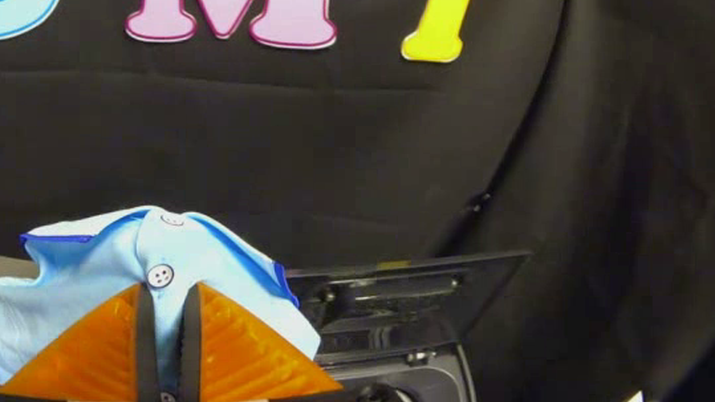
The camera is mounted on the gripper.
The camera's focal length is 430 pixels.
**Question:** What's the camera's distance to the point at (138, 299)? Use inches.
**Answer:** 4.6

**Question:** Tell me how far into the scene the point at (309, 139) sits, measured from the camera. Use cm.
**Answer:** 80.1

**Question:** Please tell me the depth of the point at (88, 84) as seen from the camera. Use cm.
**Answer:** 55.9

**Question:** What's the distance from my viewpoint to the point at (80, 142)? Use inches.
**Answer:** 24.6

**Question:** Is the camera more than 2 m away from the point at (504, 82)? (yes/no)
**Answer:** No.

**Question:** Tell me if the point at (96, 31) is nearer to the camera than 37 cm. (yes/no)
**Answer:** No.

